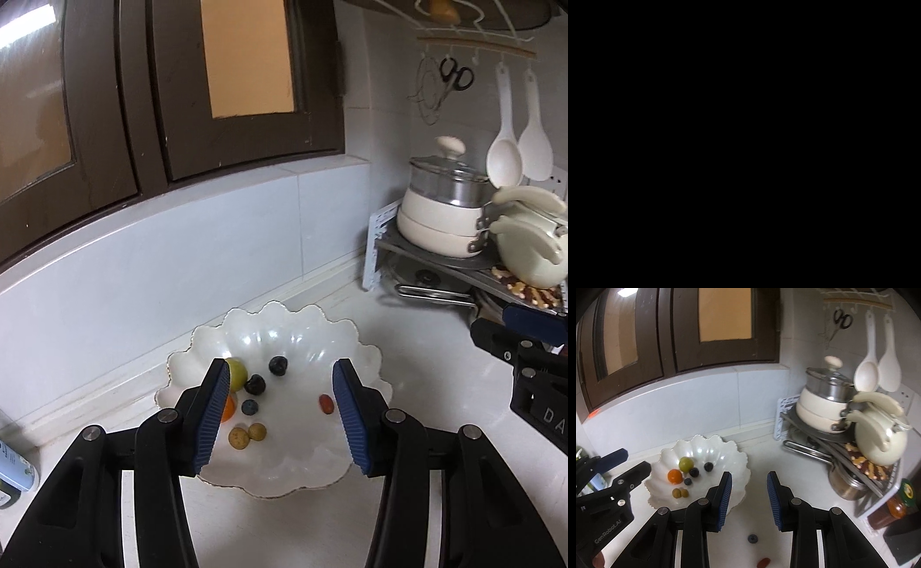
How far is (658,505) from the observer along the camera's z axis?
23.7 cm

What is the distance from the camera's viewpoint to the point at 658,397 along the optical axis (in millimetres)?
321

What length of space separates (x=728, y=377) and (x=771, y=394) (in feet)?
0.541

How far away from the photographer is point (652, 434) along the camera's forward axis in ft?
1.207

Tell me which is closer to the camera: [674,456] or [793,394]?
[674,456]

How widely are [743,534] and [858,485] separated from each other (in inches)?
11.59

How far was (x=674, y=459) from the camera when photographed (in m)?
0.382

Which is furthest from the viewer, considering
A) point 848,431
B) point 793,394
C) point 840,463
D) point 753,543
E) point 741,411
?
point 793,394

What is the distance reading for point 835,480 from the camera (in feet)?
1.018

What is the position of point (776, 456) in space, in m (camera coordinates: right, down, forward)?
(0.093, 0.093, 0.445)

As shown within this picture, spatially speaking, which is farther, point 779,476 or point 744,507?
point 779,476

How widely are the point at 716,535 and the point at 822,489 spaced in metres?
0.311

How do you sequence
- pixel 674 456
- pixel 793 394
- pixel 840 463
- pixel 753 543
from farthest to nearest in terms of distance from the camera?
pixel 793 394 > pixel 674 456 > pixel 840 463 > pixel 753 543

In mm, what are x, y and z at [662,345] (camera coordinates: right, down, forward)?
(-252, -250, 298)

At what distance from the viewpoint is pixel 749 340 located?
0.395 meters

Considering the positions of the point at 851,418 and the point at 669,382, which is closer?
the point at 851,418

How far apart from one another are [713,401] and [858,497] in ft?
1.696

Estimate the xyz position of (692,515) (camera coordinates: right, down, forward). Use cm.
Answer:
(-3.1, 4.7, 6.0)

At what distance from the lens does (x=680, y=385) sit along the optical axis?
332 mm

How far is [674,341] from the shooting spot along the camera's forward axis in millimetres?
311

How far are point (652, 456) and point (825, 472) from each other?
0.580 metres

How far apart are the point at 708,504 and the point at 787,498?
47 mm

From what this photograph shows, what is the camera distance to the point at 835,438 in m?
0.305
